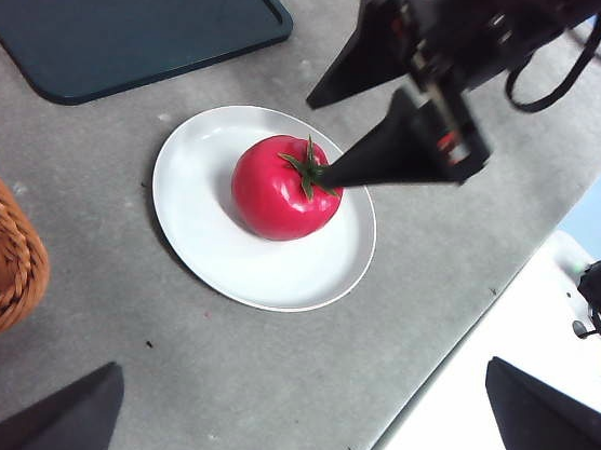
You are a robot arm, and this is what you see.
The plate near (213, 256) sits 25.6 cm from the gripper's fingertips.
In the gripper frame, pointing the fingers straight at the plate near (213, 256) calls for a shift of 7.1 cm left and 5.8 cm down.
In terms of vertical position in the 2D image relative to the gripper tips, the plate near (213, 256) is further up.
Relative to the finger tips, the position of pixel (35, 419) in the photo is lower.
